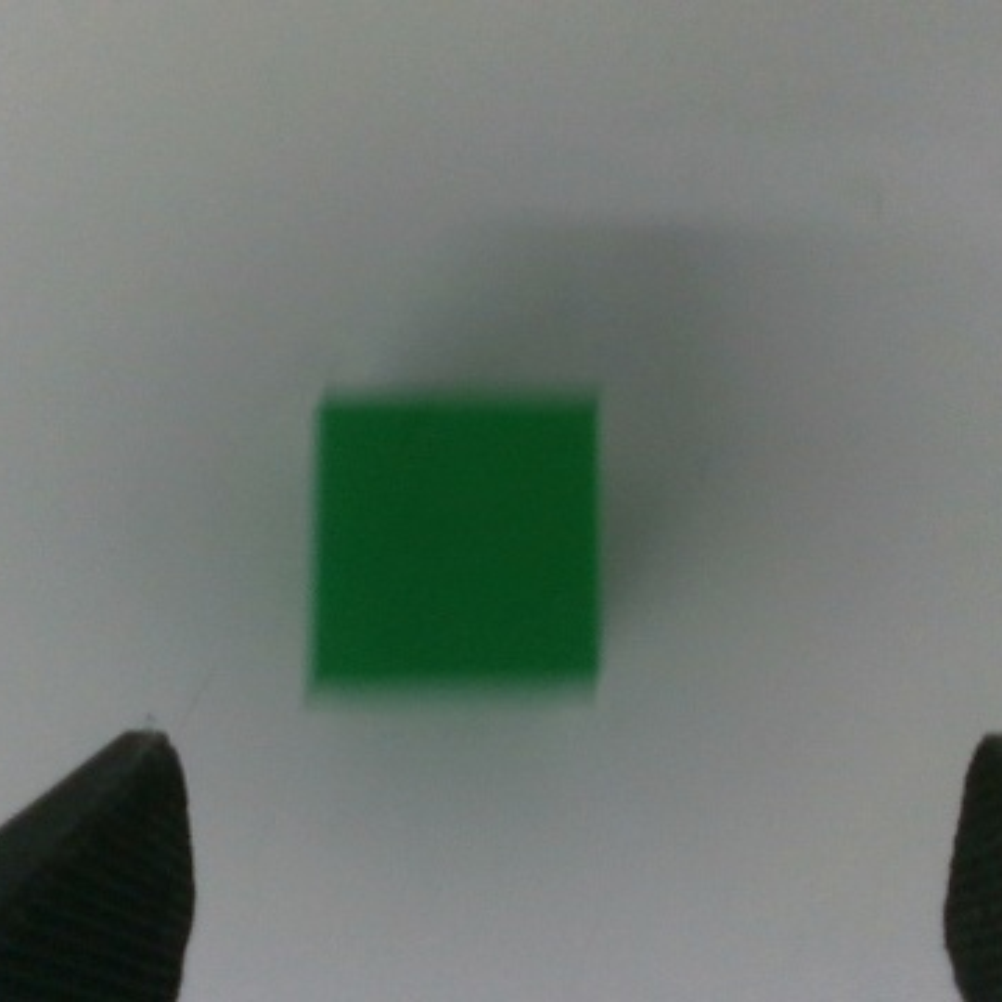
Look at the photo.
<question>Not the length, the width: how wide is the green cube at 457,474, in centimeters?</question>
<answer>approximately 4.8 centimeters</answer>
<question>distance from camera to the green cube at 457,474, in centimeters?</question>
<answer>approximately 21.3 centimeters</answer>
